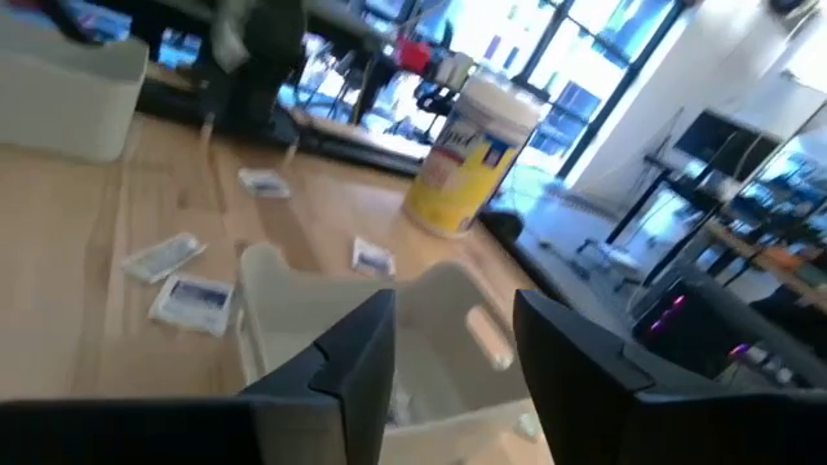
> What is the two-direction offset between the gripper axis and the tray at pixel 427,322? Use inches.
0.2 to the left and 6.1 down
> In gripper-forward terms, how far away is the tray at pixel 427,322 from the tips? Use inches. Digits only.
9.2
